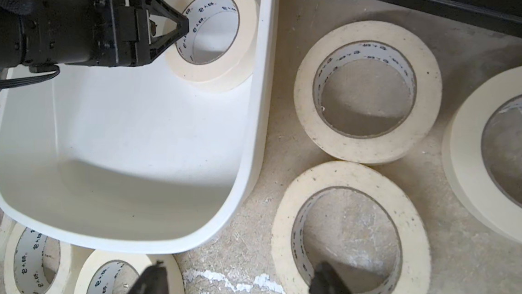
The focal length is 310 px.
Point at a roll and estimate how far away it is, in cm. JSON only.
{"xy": [379, 41], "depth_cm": 26.2}
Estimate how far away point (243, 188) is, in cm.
22.2
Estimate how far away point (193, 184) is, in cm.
33.8
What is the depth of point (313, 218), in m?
0.285
